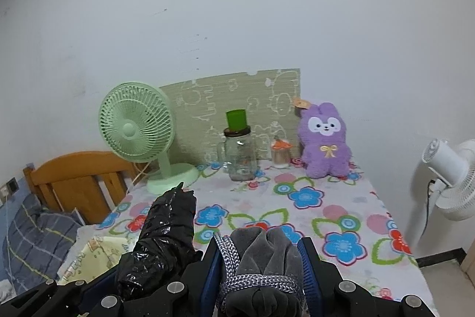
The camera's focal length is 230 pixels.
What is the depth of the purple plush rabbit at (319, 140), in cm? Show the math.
Actual size ≈ 11.9 cm
Endpoints: (302, 143), (345, 138)
Apparent size = √((345 − 302)² + (143 − 138)²) = 43 px
Depth = focal length × actual size ÷ apparent size = 230 × 11.9 ÷ 43 = 63.7 cm
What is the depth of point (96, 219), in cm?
88.7
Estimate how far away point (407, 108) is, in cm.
61.3
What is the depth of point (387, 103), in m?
0.616
